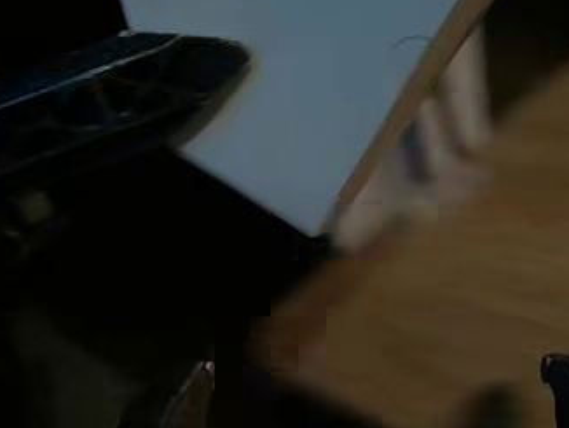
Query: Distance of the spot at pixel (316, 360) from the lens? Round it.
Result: 11 in, roughly.
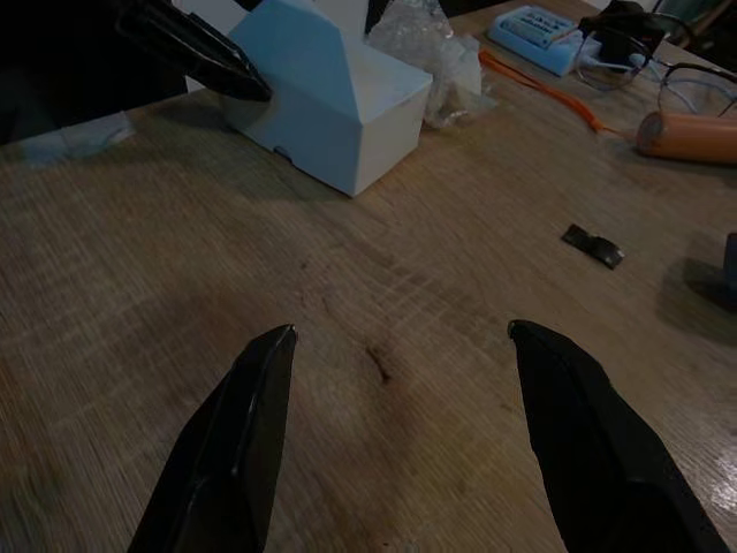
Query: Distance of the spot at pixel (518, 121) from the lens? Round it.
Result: 15 in, roughly.
